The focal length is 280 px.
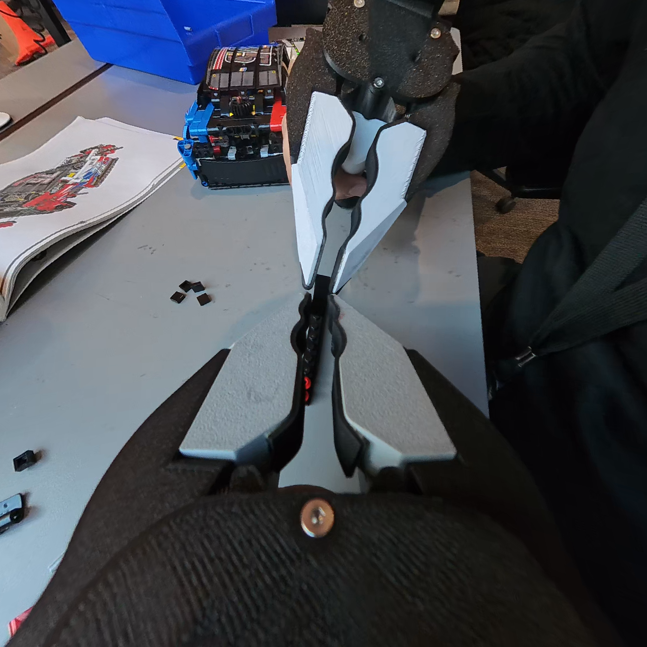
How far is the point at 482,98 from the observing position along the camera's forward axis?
0.23m

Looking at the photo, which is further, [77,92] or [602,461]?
[77,92]

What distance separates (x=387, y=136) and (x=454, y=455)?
0.16 meters

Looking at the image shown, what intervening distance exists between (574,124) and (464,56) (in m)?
0.94

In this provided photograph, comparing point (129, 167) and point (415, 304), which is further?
point (129, 167)

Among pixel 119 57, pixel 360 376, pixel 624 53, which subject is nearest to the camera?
pixel 360 376

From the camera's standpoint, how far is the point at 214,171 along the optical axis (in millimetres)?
269

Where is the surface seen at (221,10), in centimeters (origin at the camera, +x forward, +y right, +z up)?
(49.9, -18.3, 56.3)

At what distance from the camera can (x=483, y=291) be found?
313 mm

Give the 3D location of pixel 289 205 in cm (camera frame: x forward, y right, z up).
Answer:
(26.8, -3.2, 11.4)

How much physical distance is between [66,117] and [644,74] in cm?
59.6

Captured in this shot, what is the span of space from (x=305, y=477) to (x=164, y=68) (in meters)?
0.60

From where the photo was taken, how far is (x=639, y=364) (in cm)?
13.7

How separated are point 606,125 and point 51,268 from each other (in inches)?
15.89

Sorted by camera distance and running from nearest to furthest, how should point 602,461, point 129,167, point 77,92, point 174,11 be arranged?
point 602,461 → point 129,167 → point 77,92 → point 174,11

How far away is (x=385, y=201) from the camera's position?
0.490ft

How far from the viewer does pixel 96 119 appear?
1.242ft

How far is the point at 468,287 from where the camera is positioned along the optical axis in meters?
0.21

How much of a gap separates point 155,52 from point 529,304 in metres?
0.59

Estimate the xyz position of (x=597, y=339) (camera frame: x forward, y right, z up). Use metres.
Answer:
(0.155, 0.151, -0.008)

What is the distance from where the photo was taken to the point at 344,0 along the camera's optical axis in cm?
14.6

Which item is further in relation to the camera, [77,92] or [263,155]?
[77,92]

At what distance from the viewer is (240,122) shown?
0.818 ft
